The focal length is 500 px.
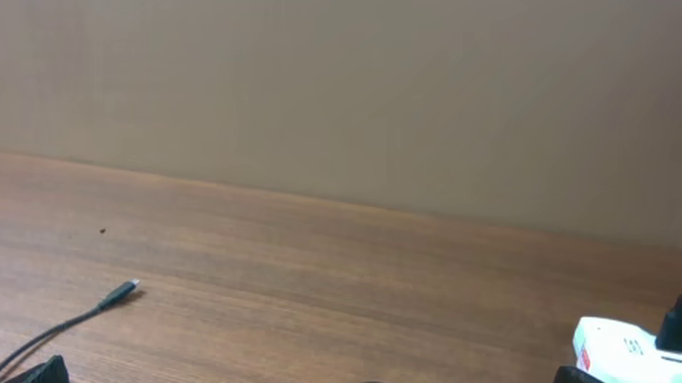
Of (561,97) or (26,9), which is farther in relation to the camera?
(26,9)

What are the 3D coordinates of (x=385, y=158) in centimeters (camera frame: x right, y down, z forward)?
(5.3, -4.0, 61.5)

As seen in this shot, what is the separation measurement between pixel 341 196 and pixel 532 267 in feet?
0.800

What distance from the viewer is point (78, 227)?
0.529 metres

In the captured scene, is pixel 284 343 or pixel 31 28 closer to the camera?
pixel 284 343

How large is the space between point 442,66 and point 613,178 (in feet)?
0.747

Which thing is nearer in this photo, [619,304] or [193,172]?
[619,304]

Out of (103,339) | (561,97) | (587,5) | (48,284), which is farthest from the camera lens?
(561,97)

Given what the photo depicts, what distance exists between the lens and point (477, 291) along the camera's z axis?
0.470 m

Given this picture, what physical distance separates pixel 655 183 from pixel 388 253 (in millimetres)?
304

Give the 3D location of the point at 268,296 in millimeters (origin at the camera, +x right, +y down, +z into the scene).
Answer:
(-65, 94, 438)

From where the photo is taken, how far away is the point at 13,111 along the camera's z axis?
2.305 ft

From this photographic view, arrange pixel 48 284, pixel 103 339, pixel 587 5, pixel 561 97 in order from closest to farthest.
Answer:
pixel 103 339
pixel 48 284
pixel 587 5
pixel 561 97

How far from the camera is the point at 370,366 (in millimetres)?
366

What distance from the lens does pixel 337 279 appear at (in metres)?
0.474

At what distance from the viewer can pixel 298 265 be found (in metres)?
0.489

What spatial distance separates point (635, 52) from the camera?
0.520 meters

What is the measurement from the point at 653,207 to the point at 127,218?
0.593 m

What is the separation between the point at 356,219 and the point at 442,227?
10.1 centimetres

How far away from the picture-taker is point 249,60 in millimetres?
603

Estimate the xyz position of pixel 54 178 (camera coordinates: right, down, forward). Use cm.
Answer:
(-38.7, -1.8, 64.6)

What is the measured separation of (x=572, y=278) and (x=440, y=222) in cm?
15.5

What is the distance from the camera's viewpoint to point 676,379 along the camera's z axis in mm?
301
